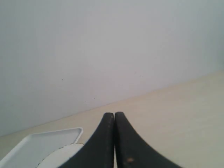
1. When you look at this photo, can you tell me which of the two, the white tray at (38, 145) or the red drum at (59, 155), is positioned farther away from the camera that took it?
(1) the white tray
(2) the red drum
(1)
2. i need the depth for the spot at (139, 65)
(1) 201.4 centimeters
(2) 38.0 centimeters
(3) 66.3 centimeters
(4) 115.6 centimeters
(3)
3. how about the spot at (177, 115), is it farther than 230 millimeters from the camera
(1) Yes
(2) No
(1)
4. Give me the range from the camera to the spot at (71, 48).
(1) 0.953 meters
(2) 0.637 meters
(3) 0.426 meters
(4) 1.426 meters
(2)
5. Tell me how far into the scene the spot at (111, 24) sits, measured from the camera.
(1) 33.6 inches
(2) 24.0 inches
(2)
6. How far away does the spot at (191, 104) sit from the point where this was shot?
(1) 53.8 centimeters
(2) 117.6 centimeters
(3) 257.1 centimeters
(1)
